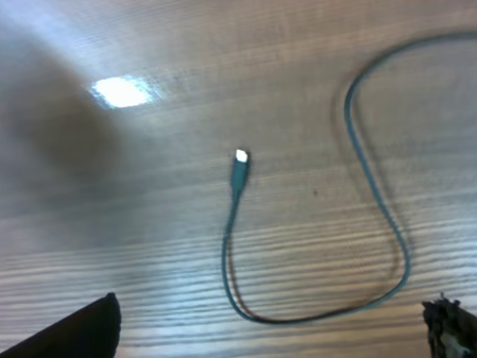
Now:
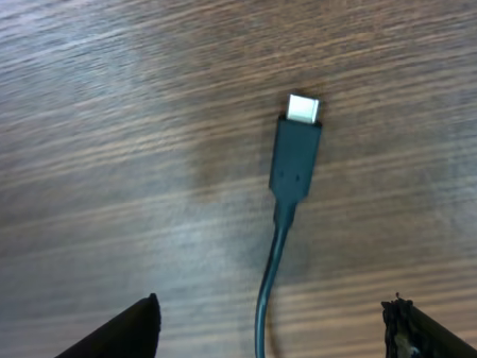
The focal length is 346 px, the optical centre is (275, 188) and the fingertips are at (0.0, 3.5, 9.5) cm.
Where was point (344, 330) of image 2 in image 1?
[264, 259]
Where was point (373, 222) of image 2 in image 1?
[271, 203]
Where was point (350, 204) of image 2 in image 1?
[261, 195]
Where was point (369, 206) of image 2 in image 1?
[269, 196]
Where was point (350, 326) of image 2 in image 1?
[266, 257]
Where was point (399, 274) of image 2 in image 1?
[285, 229]
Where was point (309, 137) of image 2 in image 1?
[244, 166]
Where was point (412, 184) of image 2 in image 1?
[285, 188]
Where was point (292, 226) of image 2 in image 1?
[239, 203]
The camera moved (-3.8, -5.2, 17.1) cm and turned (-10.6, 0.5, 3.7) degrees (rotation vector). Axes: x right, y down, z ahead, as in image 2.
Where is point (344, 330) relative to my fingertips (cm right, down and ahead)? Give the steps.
Match in image 1: (264, 259)
Lens distortion: small
Corrected for the turn = (264, 259) rotated by (10.6, -0.5, -3.7) degrees = (264, 195)
Disparity in y = 195 − 330 = -135 px
Pixels from centre = 195 − 188 = 7 px
Depth = (focal length × move down − pixels from centre × move ahead) ÷ disparity = (346 × (-5.2) − 7 × 17.1) ÷ (-135) = (-1799.2 − 119.7) ÷ (-135) = -1918.9 ÷ (-135) = 14.2 cm
Right of the camera = (x − centre x) × depth ÷ focal length = (344 − 275) × 14.2 ÷ 346 = 2.8 cm
Down from the camera = (y − centre y) × depth ÷ focal length = (330 − 188) × 14.2 ÷ 346 = 5.8 cm
Offset = (right, down, depth) − fingertips = (2.8, 5.8, 14.2) − (0.0, 3.5, 9.5) = (2.8, 2.3, 4.7) cm
Between the fingers? no
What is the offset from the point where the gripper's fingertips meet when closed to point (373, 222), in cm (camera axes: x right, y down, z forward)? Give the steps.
Match in image 1: (271, 203)
Lens distortion: small
Corrected for the turn = (271, 203) rotated by (10.6, -0.5, -3.7) degrees = (267, 139)
Disparity in x = 267 − 373 = -106 px
Pixels from centre = 267 − 275 = -8 px
Depth = (focal length × move right − pixels from centre × move ahead) ÷ disparity = (346 × (-3.8) − (-8) × 17.1) ÷ (-106) = (-1314.8 − (-136.8)) ÷ (-106) = -1178 ÷ (-106) = 11.1 cm
Right of the camera = (x − centre x) × depth ÷ focal length = (373 − 275) × 11.1 ÷ 346 = 3.1 cm
Down from the camera = (y − centre y) × depth ÷ focal length = (222 − 188) × 11.1 ÷ 346 = 1.1 cm
Offset = (right, down, depth) − fingertips = (3.1, 1.1, 11.1) − (0.0, 3.5, 9.5) = (3.1, -2.4, 1.6) cm
Between the fingers? no
